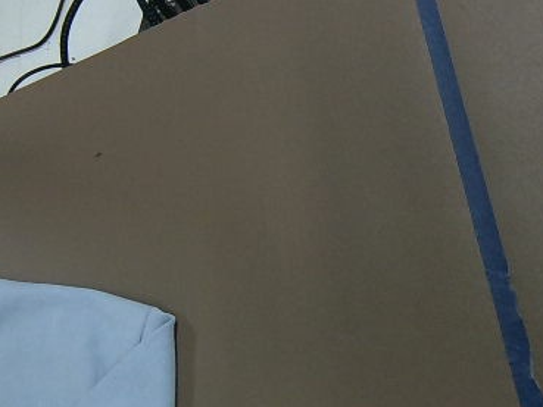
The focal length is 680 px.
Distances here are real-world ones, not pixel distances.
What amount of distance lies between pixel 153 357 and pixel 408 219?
14.6 centimetres

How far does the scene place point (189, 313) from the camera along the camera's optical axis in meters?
0.359

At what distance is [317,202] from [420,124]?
2.56 inches

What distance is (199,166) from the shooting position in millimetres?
393

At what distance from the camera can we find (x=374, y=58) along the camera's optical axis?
36.4cm

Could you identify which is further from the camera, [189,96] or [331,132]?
[189,96]

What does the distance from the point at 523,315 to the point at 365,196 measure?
0.317 ft

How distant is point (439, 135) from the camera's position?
330mm

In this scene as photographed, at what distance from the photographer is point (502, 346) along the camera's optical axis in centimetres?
27.9

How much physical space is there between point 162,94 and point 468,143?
19.5cm

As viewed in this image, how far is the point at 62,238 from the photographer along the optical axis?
0.421m

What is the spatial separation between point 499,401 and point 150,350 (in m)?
0.174

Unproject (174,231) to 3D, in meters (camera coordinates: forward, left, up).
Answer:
(0.384, 0.054, -0.016)

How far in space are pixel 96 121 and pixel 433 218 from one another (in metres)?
0.235

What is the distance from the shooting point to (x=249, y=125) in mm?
387

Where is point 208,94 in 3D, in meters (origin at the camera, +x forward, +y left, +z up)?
(0.410, 0.037, 0.064)

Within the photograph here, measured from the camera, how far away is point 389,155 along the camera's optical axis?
33.9 centimetres

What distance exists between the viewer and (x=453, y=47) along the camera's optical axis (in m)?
0.344

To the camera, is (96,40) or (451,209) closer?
(451,209)

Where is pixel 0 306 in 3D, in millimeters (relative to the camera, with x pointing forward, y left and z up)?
(419, 161, -62)

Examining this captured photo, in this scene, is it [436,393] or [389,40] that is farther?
[389,40]

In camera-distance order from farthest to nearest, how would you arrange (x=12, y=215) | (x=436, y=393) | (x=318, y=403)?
(x=12, y=215), (x=318, y=403), (x=436, y=393)

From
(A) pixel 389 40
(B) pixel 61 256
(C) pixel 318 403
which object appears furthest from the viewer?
(B) pixel 61 256
